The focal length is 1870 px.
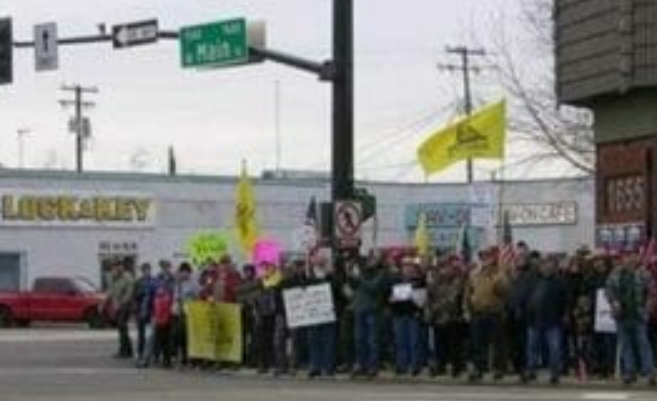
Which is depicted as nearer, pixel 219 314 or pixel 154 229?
pixel 219 314

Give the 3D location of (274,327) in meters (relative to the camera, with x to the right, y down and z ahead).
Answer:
(-0.78, 1.83, 26.93)

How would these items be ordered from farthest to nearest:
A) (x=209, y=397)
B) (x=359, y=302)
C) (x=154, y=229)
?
(x=154, y=229) → (x=359, y=302) → (x=209, y=397)

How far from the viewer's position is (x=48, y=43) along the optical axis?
34.7 m

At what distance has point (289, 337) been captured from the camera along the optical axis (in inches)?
1052

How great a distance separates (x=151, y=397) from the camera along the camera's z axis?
69.2 ft

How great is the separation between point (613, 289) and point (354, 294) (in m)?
4.23

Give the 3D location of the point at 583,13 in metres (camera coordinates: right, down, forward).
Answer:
(3.92, -2.88, 28.86)

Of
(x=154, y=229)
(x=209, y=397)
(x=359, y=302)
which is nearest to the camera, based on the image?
(x=209, y=397)

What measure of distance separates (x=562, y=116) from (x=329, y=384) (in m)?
20.0

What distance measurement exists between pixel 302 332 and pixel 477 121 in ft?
17.0

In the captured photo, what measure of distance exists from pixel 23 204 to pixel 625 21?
35.6 meters

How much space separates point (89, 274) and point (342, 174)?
3363cm

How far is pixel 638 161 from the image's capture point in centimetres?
2835

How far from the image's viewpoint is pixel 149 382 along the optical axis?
24.4 metres

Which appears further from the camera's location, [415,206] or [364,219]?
[415,206]

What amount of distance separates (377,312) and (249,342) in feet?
10.0

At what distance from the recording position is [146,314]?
29292 mm

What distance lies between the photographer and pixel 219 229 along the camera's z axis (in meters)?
64.7

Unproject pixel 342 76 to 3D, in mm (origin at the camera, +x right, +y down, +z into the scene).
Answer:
(214, -1921, 28988)

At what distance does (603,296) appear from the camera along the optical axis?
23.4m

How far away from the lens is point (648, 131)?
2788 centimetres

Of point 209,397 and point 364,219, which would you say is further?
point 364,219
